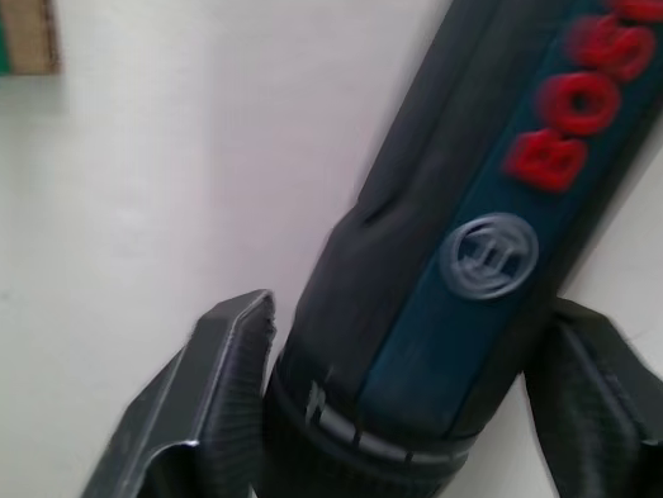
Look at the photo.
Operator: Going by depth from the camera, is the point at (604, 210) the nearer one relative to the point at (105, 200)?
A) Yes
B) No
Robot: A)
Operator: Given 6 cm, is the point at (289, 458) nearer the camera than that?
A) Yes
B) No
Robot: B)
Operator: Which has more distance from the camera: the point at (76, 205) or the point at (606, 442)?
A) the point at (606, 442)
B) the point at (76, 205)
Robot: B)
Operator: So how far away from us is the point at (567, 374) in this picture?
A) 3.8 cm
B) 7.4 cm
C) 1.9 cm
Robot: B)
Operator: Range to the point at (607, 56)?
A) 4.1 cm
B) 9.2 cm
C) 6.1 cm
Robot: C)
